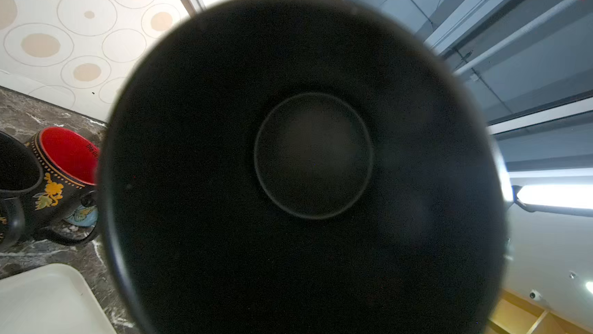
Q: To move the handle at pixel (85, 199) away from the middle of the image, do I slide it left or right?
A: left
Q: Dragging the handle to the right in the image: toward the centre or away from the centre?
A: toward the centre
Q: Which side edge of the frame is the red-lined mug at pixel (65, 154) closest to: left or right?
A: left
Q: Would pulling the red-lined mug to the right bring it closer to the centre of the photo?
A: yes
